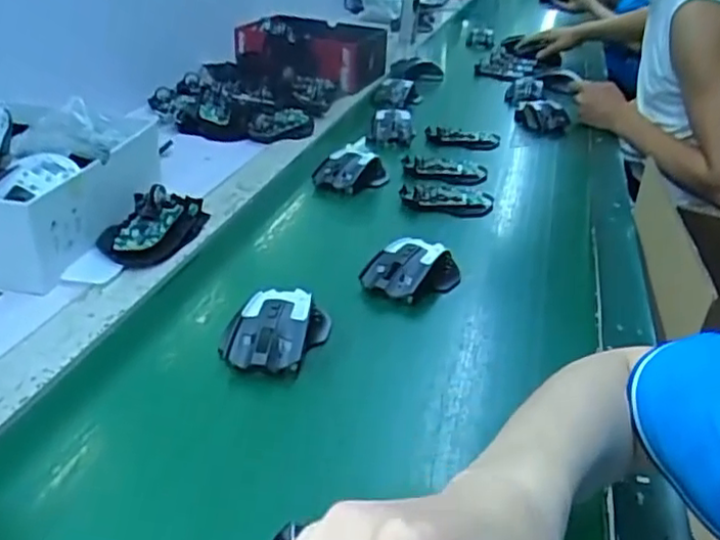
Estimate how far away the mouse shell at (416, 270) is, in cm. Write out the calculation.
Edge pixels: (360, 285), (453, 257)
Actual size ≈ 9.3 cm
Size in pixels = √((453 − 360)² + (285 − 257)²) = 97 px
Focal length ≈ 690 px
Distance = focal length × actual size ÷ size in pixels = 690 × 9.3 ÷ 97 = 66.2 cm
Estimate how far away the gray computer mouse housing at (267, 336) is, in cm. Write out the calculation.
Edge pixels: (224, 333), (330, 332)
Actual size ≈ 8.7 cm
Size in pixels = √((330 − 224)² + (333 − 332)²) = 106 px
Distance = focal length × actual size ÷ size in pixels = 690 × 8.7 ÷ 106 = 56.6 cm
